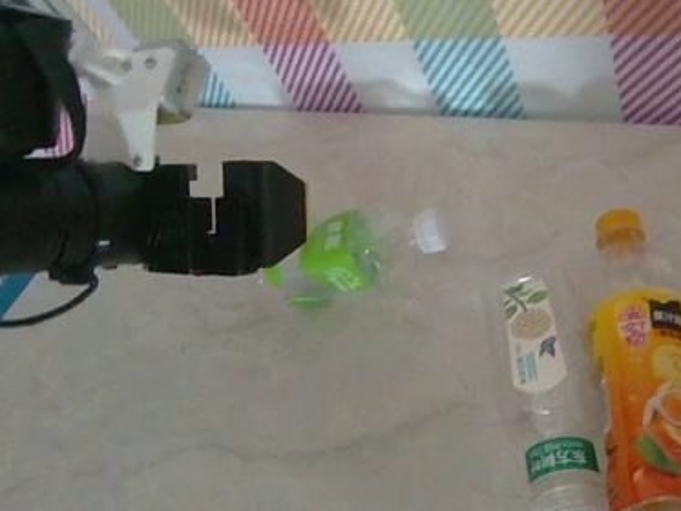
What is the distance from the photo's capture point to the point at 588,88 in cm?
56.6

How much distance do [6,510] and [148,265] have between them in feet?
1.04

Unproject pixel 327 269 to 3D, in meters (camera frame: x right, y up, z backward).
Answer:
(-0.008, -0.010, -0.542)

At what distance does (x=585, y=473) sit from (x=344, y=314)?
0.25 metres

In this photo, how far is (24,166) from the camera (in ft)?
1.16

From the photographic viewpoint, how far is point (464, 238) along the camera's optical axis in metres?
0.56

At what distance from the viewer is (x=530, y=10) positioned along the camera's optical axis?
1.755 ft

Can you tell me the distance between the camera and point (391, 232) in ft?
1.97

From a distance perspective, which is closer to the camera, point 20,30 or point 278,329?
point 20,30

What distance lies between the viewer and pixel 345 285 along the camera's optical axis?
557 mm

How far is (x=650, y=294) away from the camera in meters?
0.39

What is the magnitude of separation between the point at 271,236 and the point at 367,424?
0.17 m

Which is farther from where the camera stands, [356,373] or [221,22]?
[221,22]

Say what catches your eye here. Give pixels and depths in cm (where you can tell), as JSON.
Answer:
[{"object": "orange bottle", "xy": [663, 411], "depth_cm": 34.9}, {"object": "clear bottle", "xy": [544, 411]}]

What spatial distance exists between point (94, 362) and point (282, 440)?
229mm

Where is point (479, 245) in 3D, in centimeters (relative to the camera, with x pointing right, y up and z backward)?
(10.9, 0.8, -55.2)

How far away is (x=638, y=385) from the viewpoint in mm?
365

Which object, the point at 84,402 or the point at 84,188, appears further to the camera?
the point at 84,402
